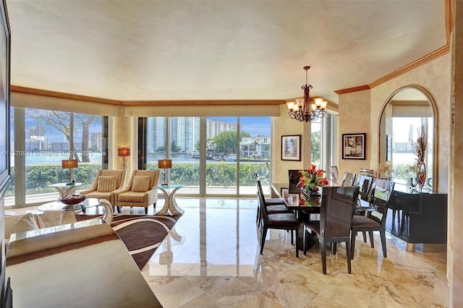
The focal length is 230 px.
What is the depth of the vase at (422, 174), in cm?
337.5
